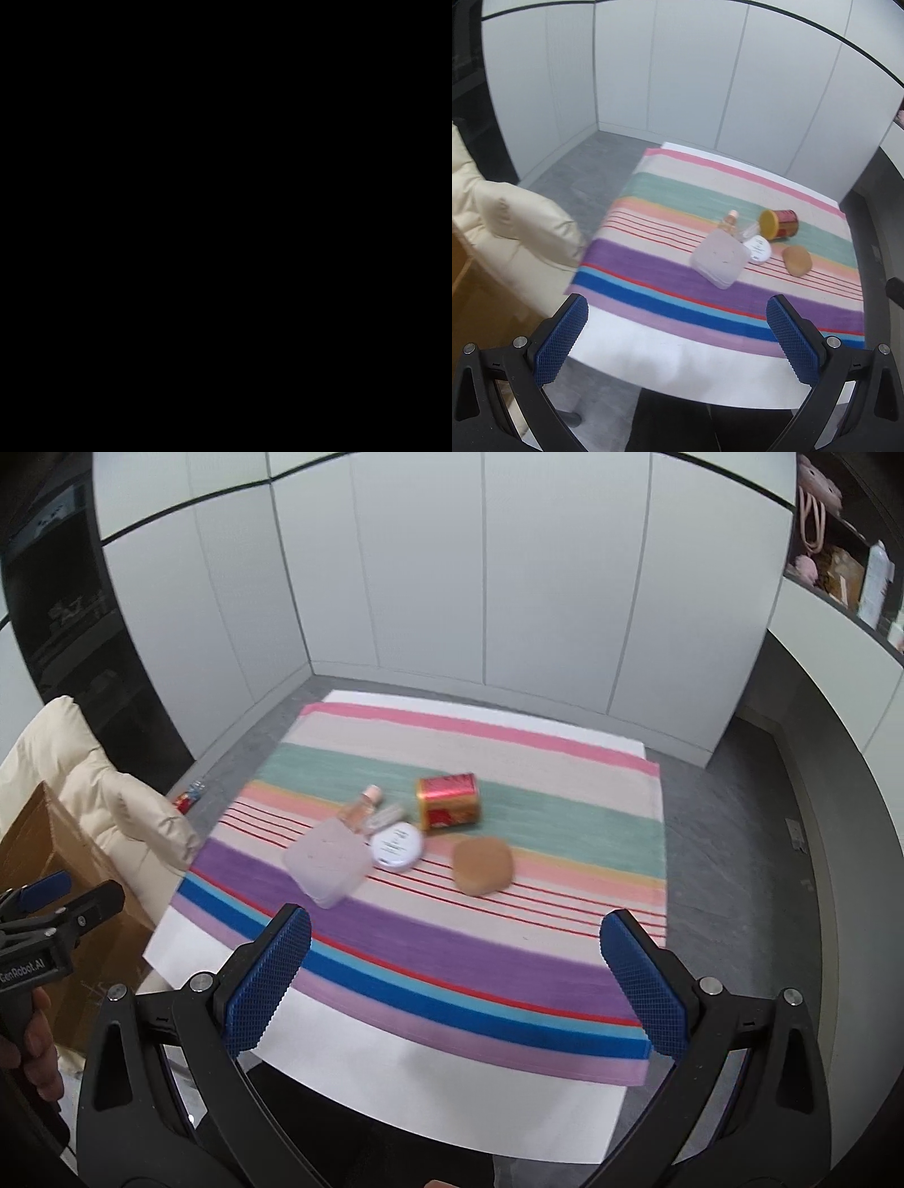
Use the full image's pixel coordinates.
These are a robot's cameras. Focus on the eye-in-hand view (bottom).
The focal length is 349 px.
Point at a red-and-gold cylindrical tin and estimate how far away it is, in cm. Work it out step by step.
Position in the image: (449, 802)
Endpoints: (419, 806), (479, 798)
Size in the image = sqrt((479 - 419)**2 + (806 - 798)**2) = 61 px
True size ~ 6.3 cm
Distance = focal length * true size / size in the image = 349 * 6.3 / 61 = 36.0 cm
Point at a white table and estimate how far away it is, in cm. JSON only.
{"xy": [428, 1102], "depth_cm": 21.3}
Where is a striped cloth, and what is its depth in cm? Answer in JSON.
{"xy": [508, 804], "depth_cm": 41.0}
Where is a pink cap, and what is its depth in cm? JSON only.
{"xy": [372, 793], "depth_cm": 39.9}
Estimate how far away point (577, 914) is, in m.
0.32
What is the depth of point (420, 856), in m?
0.37
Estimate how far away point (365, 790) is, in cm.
43.2
